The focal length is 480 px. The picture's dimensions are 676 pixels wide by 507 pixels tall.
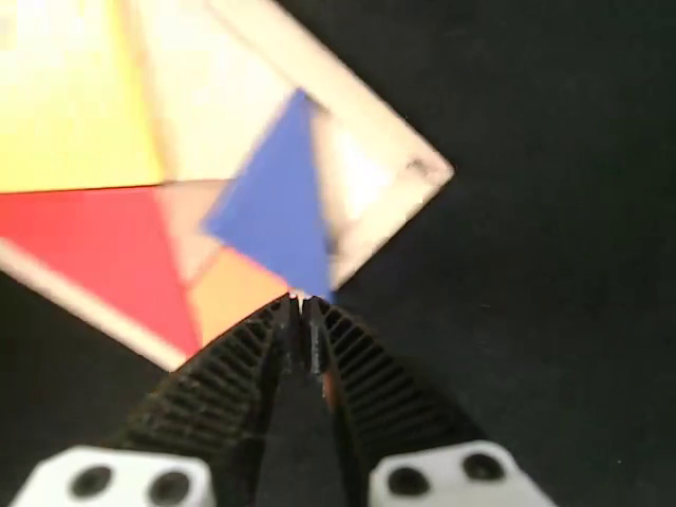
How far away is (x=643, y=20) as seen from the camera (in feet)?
0.417

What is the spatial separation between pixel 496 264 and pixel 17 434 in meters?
0.207

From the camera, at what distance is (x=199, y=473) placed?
0.073 m

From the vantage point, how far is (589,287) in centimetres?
16.6

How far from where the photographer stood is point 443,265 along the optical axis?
0.162m

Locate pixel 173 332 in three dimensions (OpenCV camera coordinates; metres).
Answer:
(-0.057, 0.031, 0.172)

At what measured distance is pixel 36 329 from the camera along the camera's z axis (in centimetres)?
17.8

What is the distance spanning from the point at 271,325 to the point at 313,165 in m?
0.048

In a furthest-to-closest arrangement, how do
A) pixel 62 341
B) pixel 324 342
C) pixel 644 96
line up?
pixel 62 341 > pixel 644 96 > pixel 324 342

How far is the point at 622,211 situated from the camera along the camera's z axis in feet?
0.500

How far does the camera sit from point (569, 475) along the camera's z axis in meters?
0.209

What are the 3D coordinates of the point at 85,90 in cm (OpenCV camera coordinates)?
(-6.9, -4.4, 13.5)

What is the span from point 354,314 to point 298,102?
78 millimetres

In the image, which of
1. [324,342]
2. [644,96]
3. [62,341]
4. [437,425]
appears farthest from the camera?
[62,341]

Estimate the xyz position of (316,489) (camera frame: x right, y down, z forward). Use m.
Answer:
(-0.007, 0.109, 0.216)

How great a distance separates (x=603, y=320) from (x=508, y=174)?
6.9 centimetres

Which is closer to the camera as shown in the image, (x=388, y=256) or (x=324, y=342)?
(x=324, y=342)

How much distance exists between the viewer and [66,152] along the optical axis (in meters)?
0.143

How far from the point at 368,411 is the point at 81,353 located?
5.40 inches

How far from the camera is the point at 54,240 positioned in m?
0.157

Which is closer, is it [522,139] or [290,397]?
[522,139]

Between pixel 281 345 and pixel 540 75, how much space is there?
10.2 cm

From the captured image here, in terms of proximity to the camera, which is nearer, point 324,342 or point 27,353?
point 324,342
